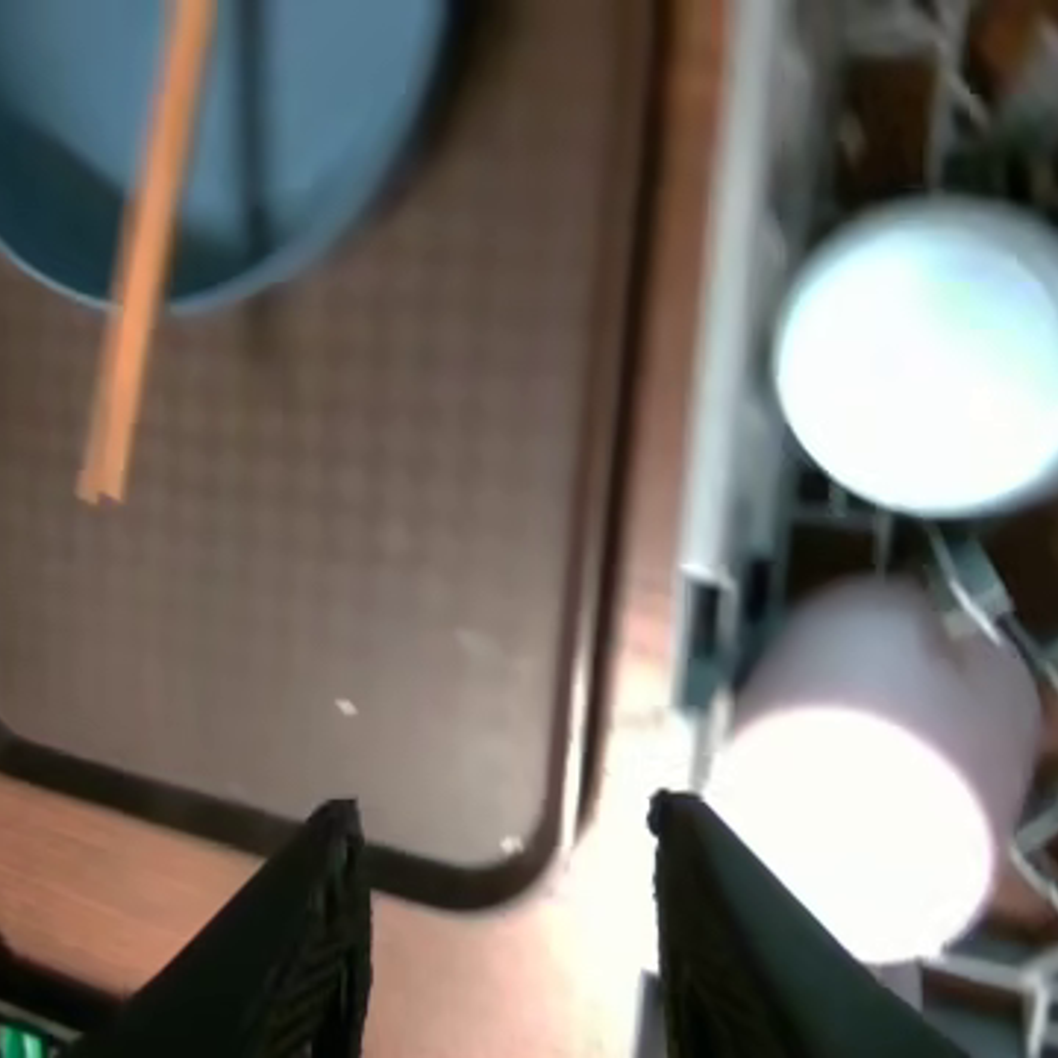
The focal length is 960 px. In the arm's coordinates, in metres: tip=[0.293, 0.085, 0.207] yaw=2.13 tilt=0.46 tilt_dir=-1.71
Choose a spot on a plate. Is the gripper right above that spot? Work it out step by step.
Plate: at (268, 121)
Spot straight below the gripper: (690, 617)
Offset right in the image: about -0.163 m
Offset up in the image: about 0.141 m
Image right, in the arm's axes = (cos(yaw), sin(yaw)) = (cos(2.13), sin(2.13)) = (-0.531, 0.848)
Image up, in the arm's axes = (-sin(yaw), cos(yaw)) = (-0.848, -0.531)
Move = offset right * image right + offset up * image up = -0.163 * (-0.531, 0.848) + 0.141 * (-0.848, -0.531) = (-0.033, -0.213) m
Target = tip + move = (0.293, 0.085) + (-0.033, -0.213) = (0.260, -0.128) m
Length of the move = sqrt((-0.033)^2 + (-0.213)^2) = 0.216 m
Lined up (within 0.02 m)? 0.216 >= 0.02, so no
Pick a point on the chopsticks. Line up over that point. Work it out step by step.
Chopsticks: at (151, 248)
Spot straight below the gripper: (690, 617)
Offset right in the image: about -0.176 m
Offset up in the image: about 0.092 m
Image right, in the arm's axes = (cos(yaw), sin(yaw)) = (cos(2.13), sin(2.13)) = (-0.531, 0.848)
Image up, in the arm's axes = (-sin(yaw), cos(yaw)) = (-0.848, -0.531)
Move = offset right * image right + offset up * image up = -0.176 * (-0.531, 0.848) + 0.092 * (-0.848, -0.531) = (0.015, -0.198) m
Target = tip + move = (0.293, 0.085) + (0.015, -0.198) = (0.308, -0.113) m
Length of the move = sqrt(0.015^2 + (-0.198)^2) = 0.199 m
Lined up to begin with (within 0.02 m)? 0.199 >= 0.02, so no
